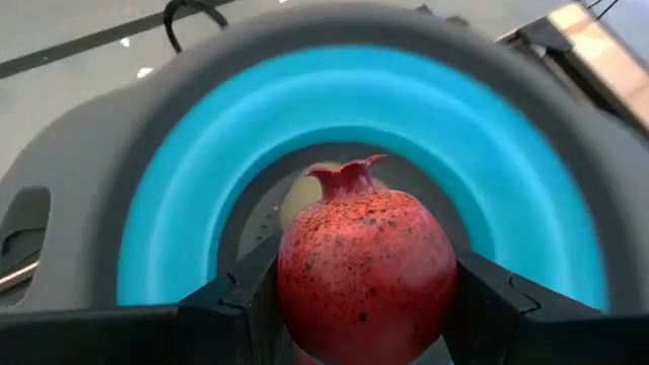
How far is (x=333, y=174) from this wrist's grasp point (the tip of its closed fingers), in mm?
34

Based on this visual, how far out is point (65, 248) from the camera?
0.281 ft

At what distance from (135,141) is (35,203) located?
1.24 inches

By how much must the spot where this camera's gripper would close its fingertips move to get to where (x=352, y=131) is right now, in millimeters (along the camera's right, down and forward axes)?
(3, -46, 54)

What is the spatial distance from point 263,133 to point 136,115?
54 mm

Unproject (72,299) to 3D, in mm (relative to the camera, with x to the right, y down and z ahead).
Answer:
(-65, 29, 83)

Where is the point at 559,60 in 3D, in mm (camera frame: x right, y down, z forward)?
(319, -173, 446)

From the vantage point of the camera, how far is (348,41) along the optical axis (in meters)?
0.137

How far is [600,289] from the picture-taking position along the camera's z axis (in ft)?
0.418

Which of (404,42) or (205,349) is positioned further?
(404,42)

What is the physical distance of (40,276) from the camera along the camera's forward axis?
0.081 m

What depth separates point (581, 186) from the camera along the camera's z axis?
13.6 centimetres

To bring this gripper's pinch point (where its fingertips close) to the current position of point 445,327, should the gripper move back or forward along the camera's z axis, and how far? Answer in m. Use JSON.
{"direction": "back", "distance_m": 0.027}

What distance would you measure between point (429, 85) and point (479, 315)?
0.108 metres

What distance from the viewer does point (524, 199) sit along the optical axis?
15.0cm

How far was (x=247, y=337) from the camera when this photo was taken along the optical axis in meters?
0.059

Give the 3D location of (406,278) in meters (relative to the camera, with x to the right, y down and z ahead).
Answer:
(0.017, 0.020, 0.072)

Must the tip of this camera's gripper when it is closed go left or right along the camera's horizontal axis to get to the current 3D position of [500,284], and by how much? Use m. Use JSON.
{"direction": "right", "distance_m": 0.026}

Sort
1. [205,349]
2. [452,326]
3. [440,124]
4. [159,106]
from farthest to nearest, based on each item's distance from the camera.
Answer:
[440,124]
[159,106]
[452,326]
[205,349]

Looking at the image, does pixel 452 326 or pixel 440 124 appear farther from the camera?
pixel 440 124

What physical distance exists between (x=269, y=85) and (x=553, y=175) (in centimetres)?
12.8

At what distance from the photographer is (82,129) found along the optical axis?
0.337 ft

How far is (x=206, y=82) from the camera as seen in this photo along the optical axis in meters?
0.118

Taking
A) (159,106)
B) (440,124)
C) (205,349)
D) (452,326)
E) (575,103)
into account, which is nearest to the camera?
(205,349)

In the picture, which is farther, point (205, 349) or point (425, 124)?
point (425, 124)

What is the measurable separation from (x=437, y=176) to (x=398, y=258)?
0.367 ft

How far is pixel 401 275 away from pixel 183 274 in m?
0.087
